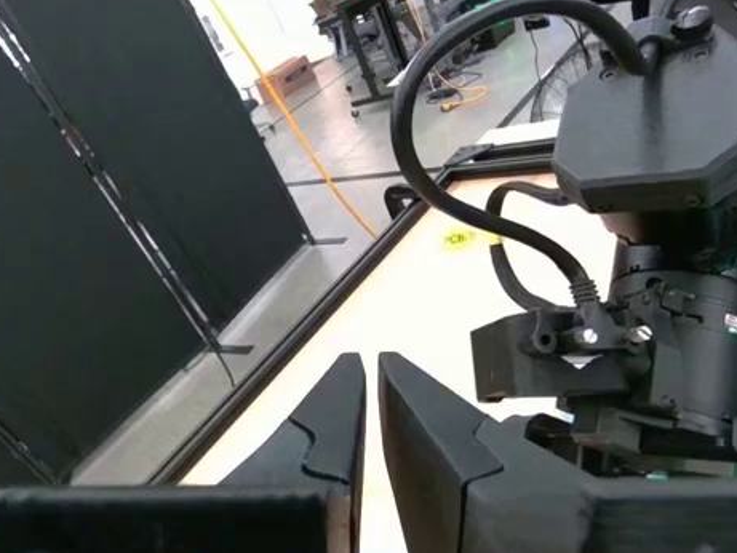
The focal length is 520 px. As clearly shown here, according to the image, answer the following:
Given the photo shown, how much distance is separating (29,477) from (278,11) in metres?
4.722

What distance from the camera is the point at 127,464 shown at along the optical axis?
207.5 cm

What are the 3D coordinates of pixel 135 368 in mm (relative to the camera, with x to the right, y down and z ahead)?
(-1080, 426, 2288)

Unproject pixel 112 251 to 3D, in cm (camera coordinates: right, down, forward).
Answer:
(-112.5, -10.8, 216.8)

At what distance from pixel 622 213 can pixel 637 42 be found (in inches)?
2.28

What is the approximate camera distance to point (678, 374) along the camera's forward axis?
0.184 meters

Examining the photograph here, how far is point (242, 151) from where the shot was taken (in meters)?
2.623

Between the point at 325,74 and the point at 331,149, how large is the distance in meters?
1.504

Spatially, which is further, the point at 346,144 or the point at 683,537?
the point at 346,144

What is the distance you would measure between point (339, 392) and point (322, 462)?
23mm

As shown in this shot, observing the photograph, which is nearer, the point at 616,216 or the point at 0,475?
the point at 616,216

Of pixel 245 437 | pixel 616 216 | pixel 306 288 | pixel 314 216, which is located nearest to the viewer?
pixel 616 216

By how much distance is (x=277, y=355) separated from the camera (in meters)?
0.610

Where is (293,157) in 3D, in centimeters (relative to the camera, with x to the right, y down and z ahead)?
(-68.2, -106.3, 459.6)

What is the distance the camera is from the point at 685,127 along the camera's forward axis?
175mm

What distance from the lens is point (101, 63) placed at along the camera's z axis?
2.079 meters

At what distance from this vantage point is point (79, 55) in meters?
2.009

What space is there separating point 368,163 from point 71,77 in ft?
7.141

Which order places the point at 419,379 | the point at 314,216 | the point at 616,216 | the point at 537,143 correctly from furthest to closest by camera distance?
the point at 314,216
the point at 537,143
the point at 616,216
the point at 419,379

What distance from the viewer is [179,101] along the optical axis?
2349 millimetres

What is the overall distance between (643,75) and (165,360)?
249.5 centimetres

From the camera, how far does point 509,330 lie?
19.8 centimetres

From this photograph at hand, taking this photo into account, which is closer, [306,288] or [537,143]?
[537,143]
